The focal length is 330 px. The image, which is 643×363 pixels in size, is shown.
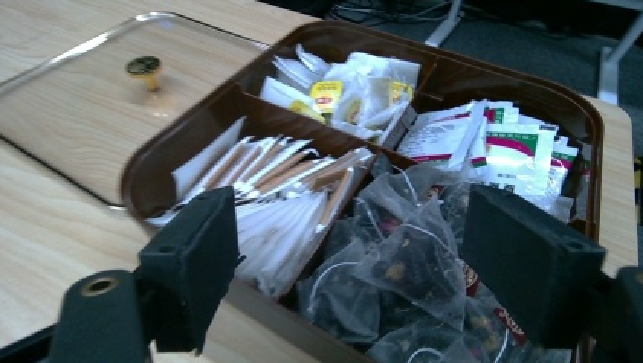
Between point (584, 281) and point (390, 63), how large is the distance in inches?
10.54

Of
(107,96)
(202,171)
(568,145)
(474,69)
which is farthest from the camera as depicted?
(107,96)

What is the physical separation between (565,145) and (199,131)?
0.898 feet

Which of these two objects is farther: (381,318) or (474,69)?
(474,69)

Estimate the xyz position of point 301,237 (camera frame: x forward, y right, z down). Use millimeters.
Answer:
(185, -11, 31)

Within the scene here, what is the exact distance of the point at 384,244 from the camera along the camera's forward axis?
0.171 m

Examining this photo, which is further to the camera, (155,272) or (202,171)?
(202,171)

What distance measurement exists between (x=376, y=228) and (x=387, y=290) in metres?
0.037

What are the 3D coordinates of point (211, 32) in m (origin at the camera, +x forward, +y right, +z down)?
(0.418, -0.139, -0.188)

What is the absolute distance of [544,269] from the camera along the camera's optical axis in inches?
2.72

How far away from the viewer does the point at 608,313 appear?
0.062 metres

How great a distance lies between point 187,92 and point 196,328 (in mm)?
321

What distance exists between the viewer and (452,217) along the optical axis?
188 mm

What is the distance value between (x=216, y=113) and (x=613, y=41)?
7.338 ft

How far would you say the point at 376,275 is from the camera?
16.7 cm

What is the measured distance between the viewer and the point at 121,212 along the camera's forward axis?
0.250m

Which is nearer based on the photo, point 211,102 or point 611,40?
point 211,102

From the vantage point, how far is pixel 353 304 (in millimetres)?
168

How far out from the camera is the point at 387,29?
5.704 feet

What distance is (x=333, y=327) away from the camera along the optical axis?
0.162 meters

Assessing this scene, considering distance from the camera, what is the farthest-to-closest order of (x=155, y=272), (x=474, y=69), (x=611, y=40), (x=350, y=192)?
(x=611, y=40) → (x=474, y=69) → (x=350, y=192) → (x=155, y=272)

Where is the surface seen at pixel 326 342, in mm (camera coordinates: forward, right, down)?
(146, 2, 71)

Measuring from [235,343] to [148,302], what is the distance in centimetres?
15.3
